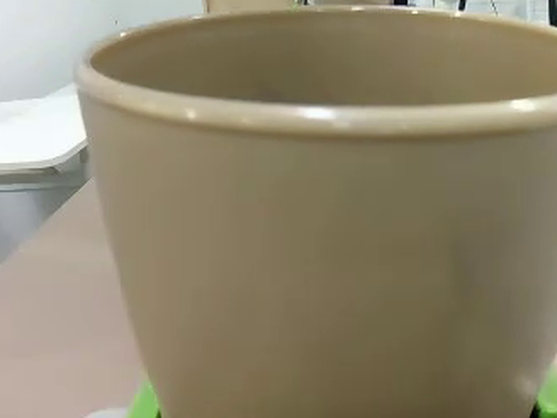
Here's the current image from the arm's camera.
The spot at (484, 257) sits 6 cm from the camera.
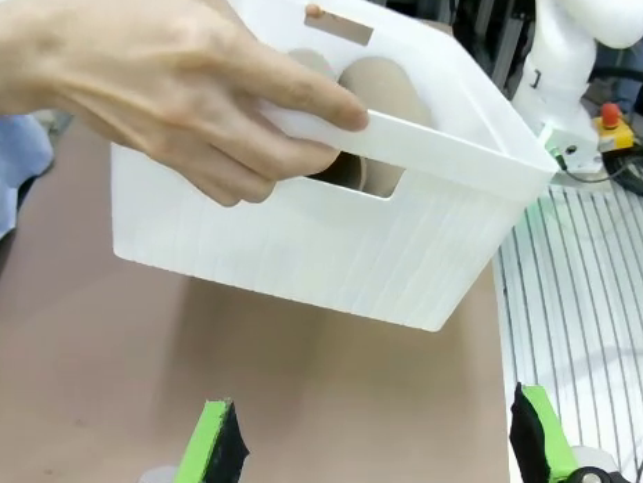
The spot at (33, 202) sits 59 cm from the camera.
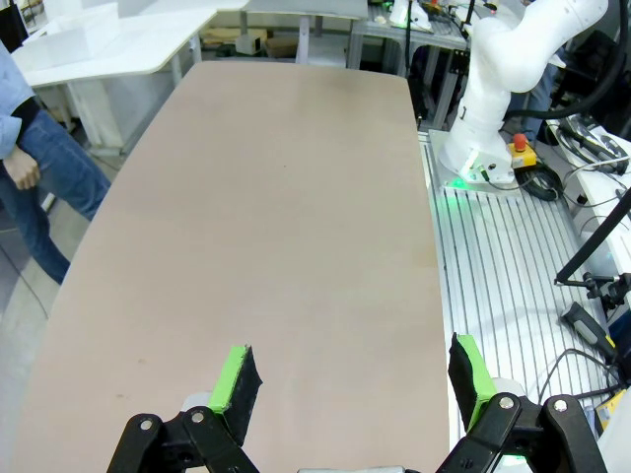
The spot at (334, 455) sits 37 cm from the camera.
